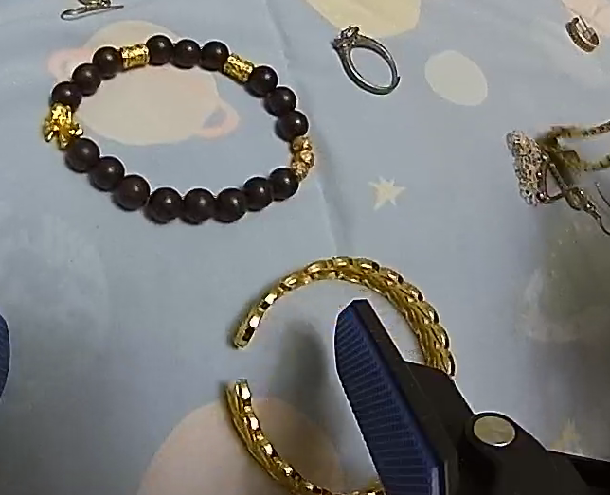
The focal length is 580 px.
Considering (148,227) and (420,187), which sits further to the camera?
(420,187)

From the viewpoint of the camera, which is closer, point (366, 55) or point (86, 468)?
point (86, 468)

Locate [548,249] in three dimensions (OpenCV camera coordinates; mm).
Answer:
(79, 3, 177)

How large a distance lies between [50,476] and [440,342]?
96 mm

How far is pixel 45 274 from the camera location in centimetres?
12.0

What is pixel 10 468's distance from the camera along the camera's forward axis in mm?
102

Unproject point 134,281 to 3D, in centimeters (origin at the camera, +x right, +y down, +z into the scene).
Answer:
(-3.7, 0.8, 12.7)

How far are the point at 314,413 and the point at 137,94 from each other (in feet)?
0.302

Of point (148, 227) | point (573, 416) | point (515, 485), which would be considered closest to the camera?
point (515, 485)

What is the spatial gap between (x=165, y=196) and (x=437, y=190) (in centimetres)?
8.0

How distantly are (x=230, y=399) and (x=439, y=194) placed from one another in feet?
0.279

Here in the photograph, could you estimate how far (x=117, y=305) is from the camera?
12.4 cm

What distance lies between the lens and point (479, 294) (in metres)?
0.160

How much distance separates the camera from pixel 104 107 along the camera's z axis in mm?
141

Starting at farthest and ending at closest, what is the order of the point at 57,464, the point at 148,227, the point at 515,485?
1. the point at 148,227
2. the point at 57,464
3. the point at 515,485

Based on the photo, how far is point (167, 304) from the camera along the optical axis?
0.419 feet

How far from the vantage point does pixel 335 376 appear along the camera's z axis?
0.136 m

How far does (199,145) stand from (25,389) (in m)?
0.074

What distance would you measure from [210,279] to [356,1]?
0.116 meters

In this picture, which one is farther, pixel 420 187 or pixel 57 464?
pixel 420 187

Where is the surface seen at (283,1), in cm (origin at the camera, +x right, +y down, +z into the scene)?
(-0.5, -7.9, 17.9)

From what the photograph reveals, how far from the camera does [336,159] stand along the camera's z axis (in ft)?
0.524

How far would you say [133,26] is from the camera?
15.4 centimetres
